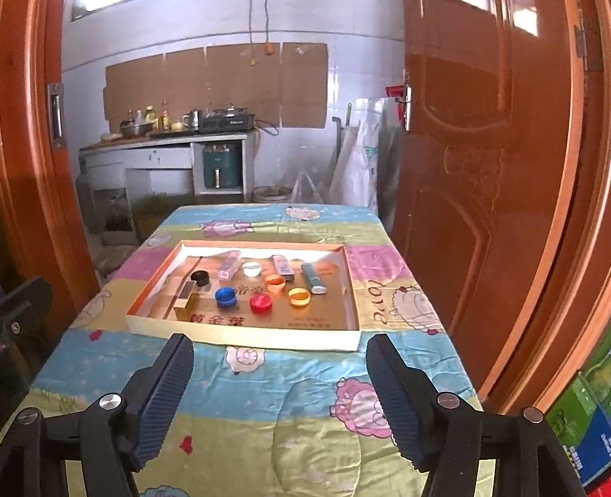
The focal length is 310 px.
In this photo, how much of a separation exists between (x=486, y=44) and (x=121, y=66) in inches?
99.36

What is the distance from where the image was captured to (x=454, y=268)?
0.810 meters

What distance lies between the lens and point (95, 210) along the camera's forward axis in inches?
75.34

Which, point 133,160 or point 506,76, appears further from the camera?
point 133,160

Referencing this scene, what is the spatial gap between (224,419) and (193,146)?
1760 mm

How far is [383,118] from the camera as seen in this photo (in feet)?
7.088

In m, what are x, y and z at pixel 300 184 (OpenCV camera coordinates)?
(-0.024, -0.318, 1.535)

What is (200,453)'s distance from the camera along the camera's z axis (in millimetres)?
227

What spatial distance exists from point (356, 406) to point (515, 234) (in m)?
0.504

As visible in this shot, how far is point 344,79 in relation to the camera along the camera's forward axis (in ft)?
6.662

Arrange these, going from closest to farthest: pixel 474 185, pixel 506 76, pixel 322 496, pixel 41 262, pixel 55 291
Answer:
pixel 322 496, pixel 41 262, pixel 55 291, pixel 506 76, pixel 474 185

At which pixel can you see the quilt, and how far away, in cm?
(379, 302), 45.1 cm

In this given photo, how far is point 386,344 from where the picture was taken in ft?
0.358

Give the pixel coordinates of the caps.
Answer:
[261, 302]

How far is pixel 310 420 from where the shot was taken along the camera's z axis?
26.8cm

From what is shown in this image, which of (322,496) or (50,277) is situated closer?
(322,496)

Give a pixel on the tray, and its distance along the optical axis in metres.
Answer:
[238, 338], 0.351 metres

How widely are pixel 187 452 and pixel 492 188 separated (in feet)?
2.446

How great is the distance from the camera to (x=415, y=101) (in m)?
0.998

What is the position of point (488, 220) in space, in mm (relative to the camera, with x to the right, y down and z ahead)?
(435, -68, 640)
